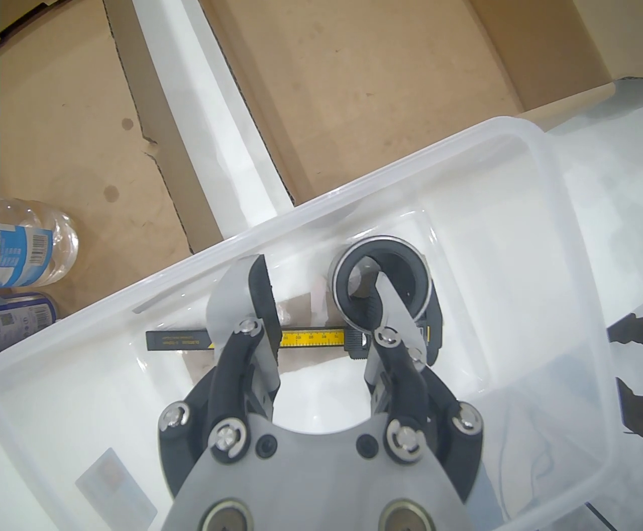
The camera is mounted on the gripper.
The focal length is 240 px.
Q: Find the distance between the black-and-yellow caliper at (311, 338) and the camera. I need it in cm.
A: Around 18.1cm.
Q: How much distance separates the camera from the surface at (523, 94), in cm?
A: 17.8cm.
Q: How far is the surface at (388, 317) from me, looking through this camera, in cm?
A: It's 10.6cm away.
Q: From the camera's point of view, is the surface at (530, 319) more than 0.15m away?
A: Yes.
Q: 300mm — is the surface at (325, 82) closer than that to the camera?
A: Yes.
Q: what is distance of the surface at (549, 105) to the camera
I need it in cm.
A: It's 12.3cm away.
